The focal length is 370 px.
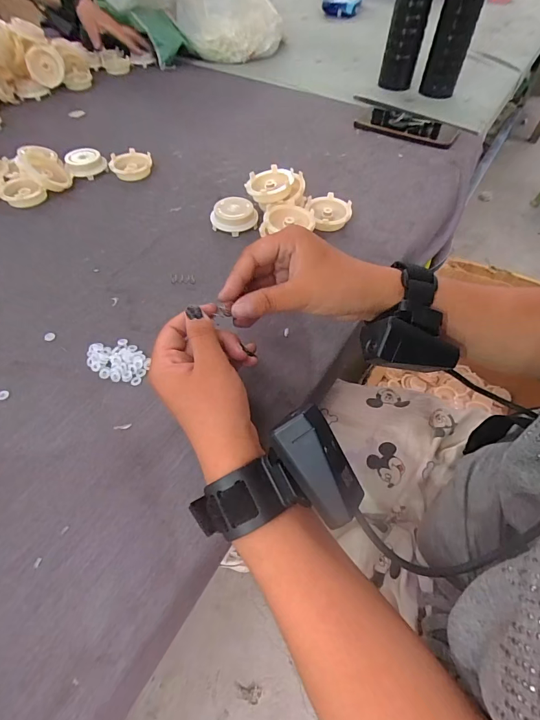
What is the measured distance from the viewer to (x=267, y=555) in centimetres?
21.4

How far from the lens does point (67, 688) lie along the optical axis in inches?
7.98

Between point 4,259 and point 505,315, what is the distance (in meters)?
0.51

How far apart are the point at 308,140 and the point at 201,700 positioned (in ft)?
3.42

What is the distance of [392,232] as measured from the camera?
0.47 m

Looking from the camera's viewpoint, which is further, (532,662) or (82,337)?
(82,337)

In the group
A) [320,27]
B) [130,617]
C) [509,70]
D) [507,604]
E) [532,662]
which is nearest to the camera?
[532,662]

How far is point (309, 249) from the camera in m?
0.27

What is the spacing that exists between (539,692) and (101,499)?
25.3 centimetres

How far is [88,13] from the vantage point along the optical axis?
0.73 meters

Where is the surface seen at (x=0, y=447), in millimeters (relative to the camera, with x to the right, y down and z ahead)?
(-209, 68, 286)

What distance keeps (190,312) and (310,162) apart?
1.399 feet

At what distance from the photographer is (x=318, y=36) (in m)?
0.93

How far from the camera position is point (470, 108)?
71.4 centimetres

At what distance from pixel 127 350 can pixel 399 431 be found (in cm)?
28.7

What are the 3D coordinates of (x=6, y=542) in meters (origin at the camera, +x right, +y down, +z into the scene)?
(-0.176, 0.122, 0.246)

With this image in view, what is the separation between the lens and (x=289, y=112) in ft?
2.21

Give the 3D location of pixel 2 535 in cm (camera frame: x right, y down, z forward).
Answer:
(-18.1, 11.8, 24.8)

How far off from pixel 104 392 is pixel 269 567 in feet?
0.65

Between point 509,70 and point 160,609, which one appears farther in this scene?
point 509,70

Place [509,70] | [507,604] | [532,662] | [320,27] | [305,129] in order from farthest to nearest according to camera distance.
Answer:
[320,27], [509,70], [305,129], [507,604], [532,662]

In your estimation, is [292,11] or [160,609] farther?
[292,11]

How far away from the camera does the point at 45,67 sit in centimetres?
66.4
